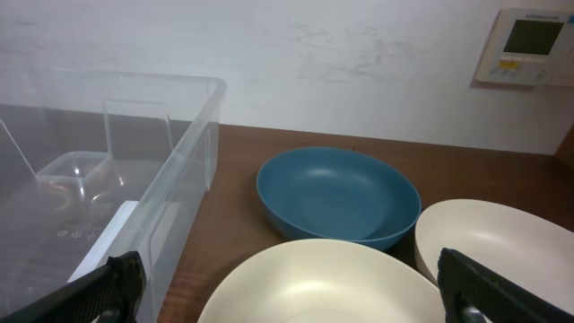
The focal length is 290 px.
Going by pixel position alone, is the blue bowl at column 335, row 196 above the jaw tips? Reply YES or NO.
YES
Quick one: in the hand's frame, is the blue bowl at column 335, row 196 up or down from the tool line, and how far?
down 5.9 in
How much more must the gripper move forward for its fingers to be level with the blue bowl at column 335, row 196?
11.4 in
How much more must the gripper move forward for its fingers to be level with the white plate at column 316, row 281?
5.3 in
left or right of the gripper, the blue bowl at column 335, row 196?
right
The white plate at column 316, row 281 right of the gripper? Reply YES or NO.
YES
